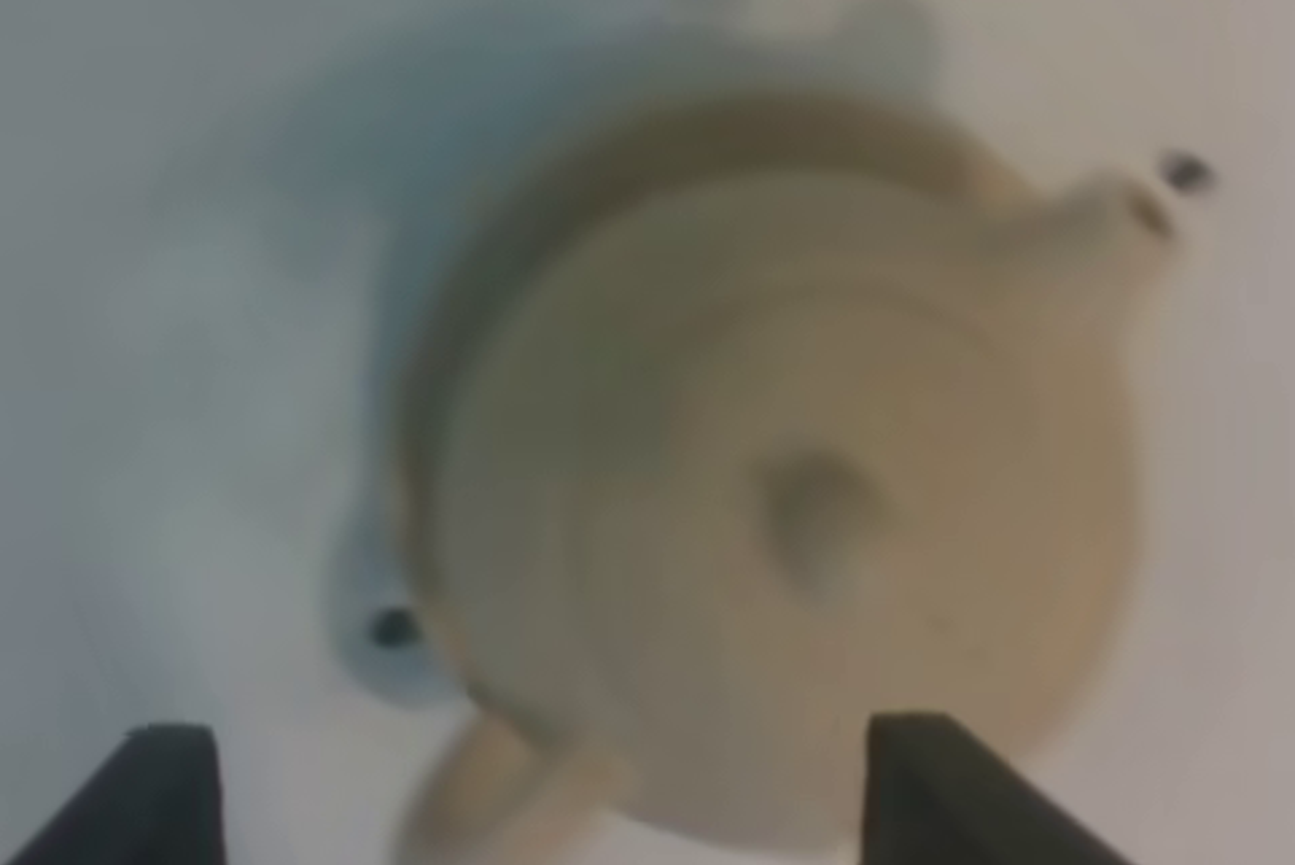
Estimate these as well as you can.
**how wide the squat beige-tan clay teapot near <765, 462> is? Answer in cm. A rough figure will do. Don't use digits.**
Ten centimetres.

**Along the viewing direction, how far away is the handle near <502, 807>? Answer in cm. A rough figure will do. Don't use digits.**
Twenty-two centimetres.

